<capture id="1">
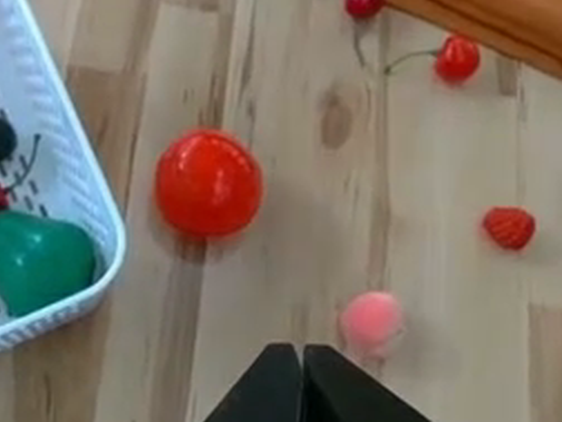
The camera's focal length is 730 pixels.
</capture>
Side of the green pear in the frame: left.
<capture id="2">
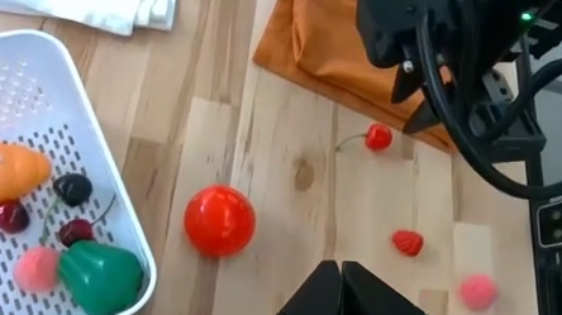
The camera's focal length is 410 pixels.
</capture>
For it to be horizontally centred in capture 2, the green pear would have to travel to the right.
